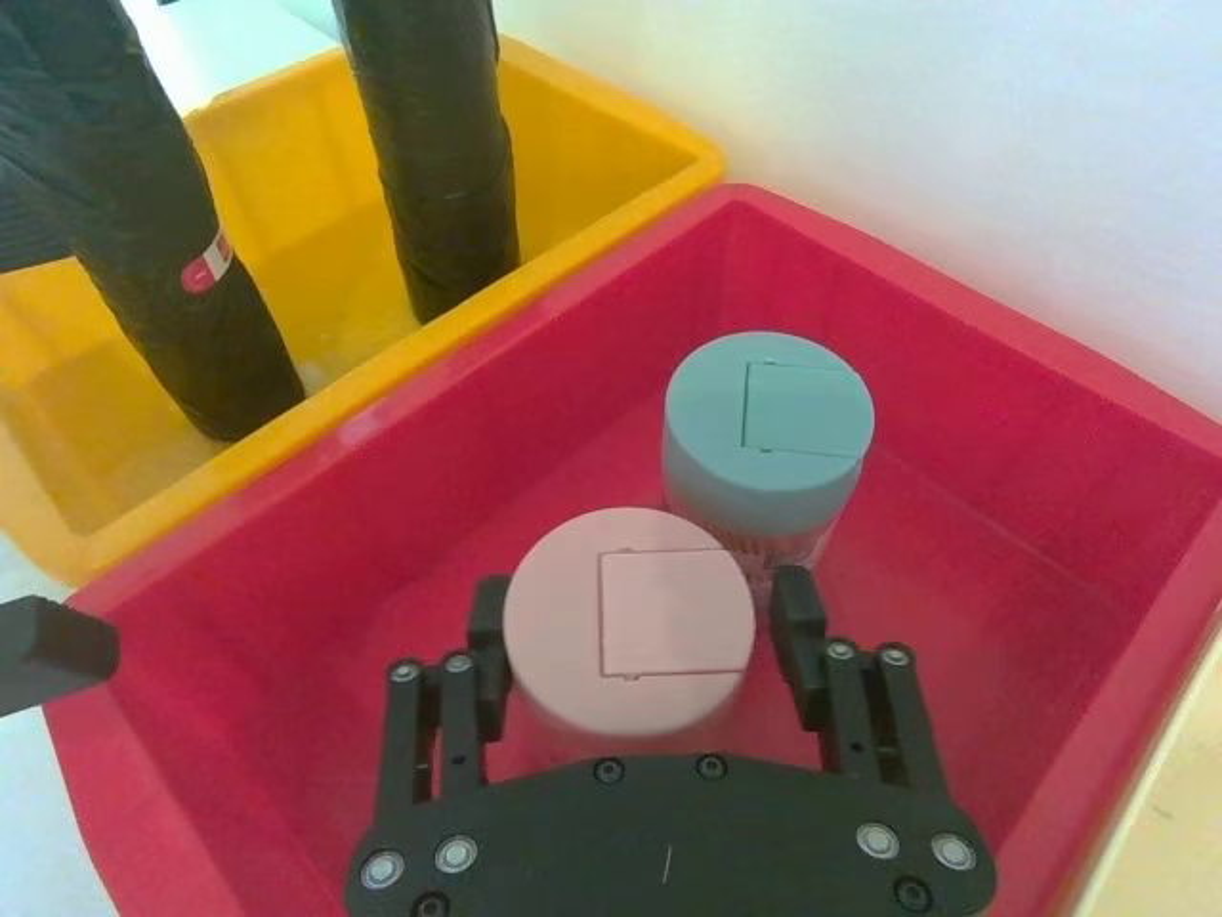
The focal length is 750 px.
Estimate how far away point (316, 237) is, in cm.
34.3
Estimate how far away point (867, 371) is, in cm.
25.3
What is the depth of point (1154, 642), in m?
0.154
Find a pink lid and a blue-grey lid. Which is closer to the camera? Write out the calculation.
Pink lid: at (631, 619), depth ≈ 14.6 cm
Blue-grey lid: at (770, 415), depth ≈ 16.6 cm
Comparison: 14.6 < 16.6
Closer to the camera: pink lid
